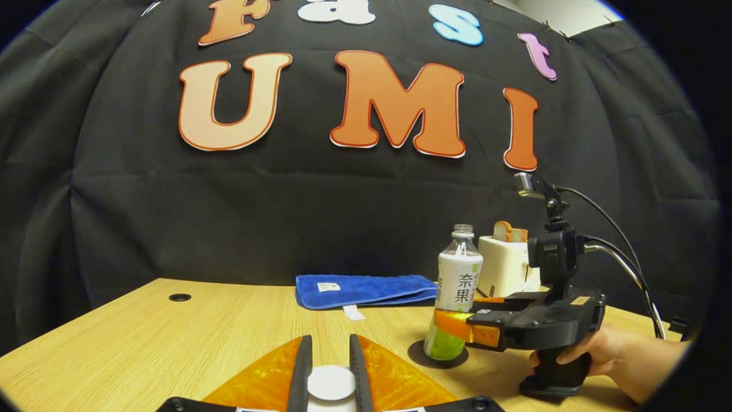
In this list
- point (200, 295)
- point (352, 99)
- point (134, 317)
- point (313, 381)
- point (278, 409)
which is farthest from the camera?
point (352, 99)

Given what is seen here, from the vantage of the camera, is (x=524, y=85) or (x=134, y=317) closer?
(x=134, y=317)

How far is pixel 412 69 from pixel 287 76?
342 millimetres

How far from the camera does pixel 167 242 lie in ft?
1.792

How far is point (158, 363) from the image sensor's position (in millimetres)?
202

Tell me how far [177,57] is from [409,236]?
903mm

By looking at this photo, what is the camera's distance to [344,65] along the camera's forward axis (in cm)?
61.7

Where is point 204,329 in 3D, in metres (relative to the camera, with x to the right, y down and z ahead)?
(-0.273, 0.239, 0.341)

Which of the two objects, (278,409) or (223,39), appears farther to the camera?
(223,39)

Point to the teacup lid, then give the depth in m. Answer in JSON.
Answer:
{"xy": [331, 383], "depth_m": 0.087}

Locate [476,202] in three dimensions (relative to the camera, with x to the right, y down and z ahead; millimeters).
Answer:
(308, -16, 690)

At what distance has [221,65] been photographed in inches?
21.57

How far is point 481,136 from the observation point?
67.8 cm

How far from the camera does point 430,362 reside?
0.310m

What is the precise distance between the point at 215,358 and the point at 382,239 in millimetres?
493

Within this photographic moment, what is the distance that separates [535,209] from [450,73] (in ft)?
1.741

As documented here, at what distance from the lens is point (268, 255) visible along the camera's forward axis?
0.623 meters

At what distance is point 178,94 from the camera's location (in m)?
0.524
